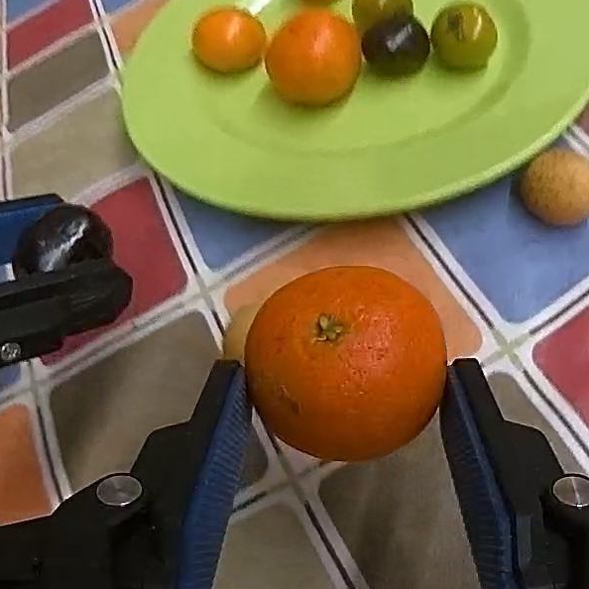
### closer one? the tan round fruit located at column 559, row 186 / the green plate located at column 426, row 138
The tan round fruit, I think.

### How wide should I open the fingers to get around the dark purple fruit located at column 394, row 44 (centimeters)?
I'd put it at 2.9cm.

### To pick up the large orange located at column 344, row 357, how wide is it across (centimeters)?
4.0cm or so.

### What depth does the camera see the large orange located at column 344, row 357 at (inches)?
Depth: 4.3in.

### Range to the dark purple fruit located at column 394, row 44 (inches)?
The camera is 9.7in from the dark purple fruit located at column 394, row 44.

